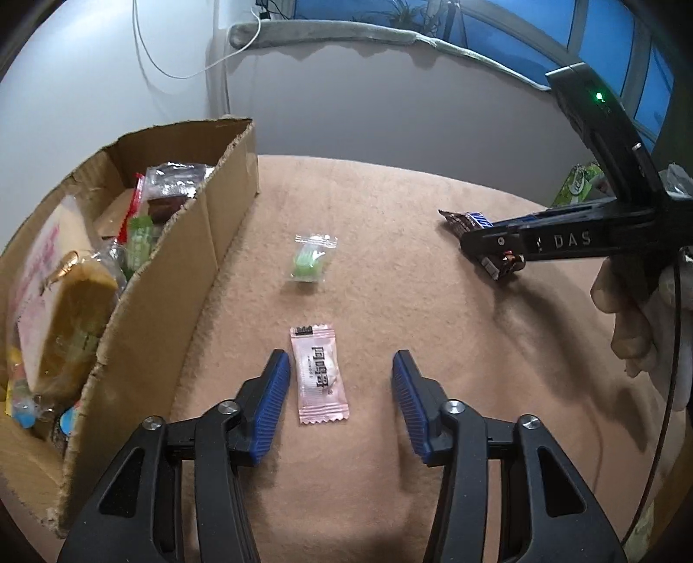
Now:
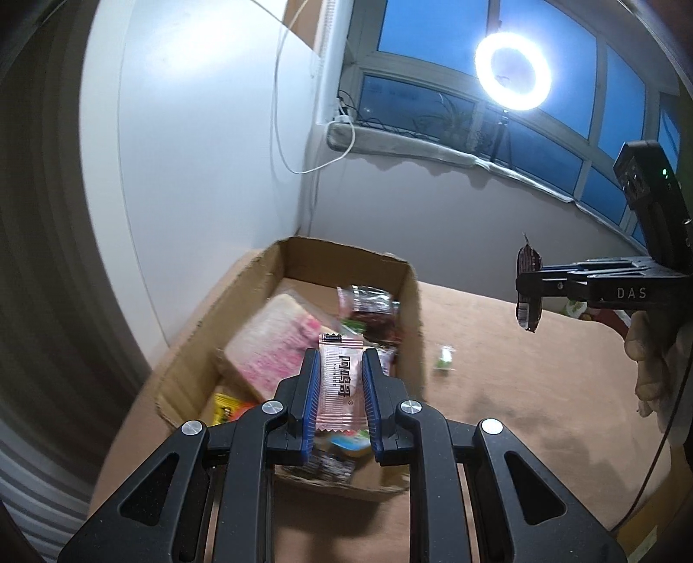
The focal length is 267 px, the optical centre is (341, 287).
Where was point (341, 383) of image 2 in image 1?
moved
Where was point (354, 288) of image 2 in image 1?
[151, 170]
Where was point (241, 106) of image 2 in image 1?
out of view
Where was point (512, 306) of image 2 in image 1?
[467, 186]
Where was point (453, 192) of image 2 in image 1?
[393, 73]
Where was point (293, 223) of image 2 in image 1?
hidden
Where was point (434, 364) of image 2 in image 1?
[289, 273]
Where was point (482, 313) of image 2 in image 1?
[412, 191]
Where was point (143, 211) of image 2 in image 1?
out of view
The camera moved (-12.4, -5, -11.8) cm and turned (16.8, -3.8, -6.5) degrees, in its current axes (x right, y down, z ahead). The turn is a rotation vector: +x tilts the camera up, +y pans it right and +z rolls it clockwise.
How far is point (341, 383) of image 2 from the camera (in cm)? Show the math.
In image 1: it moved, so can't triangulate
Estimated depth ≈ 11.6 cm
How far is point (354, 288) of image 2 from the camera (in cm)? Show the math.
In image 1: (151, 170)
Lens distortion: too large to triangulate
Estimated depth ≈ 27.7 cm
